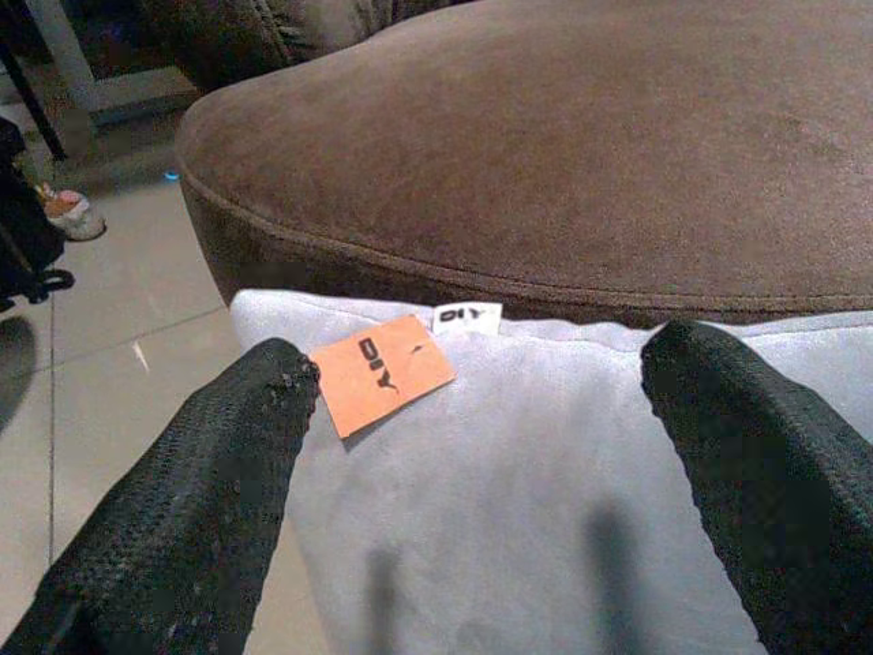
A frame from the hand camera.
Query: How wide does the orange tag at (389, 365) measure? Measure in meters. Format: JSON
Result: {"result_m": 0.05}
